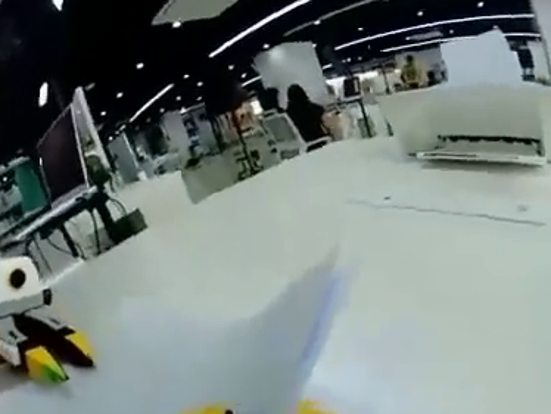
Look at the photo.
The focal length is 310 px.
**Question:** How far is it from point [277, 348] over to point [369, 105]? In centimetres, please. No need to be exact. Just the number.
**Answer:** 427

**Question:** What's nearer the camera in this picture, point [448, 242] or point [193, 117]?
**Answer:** point [448, 242]

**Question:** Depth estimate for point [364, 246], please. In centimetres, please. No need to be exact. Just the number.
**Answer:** 32

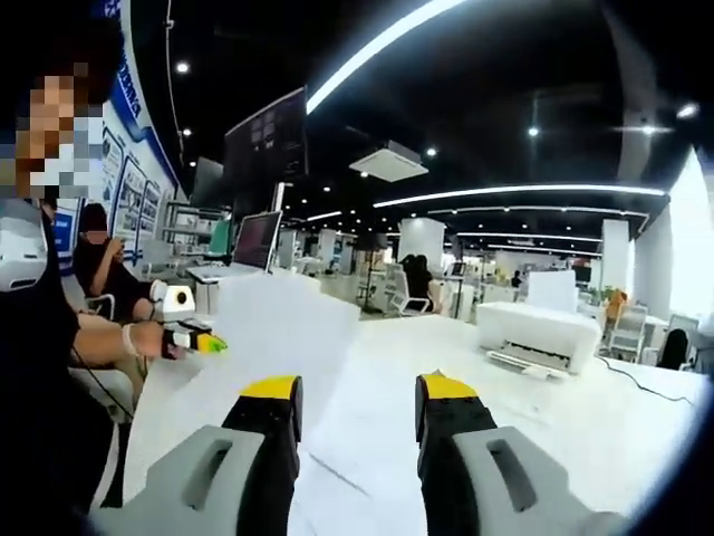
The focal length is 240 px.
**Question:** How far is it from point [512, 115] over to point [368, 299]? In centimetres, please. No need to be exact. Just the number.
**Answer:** 417

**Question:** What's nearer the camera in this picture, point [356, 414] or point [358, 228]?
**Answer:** point [356, 414]

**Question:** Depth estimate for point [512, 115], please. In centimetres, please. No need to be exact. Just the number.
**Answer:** 181

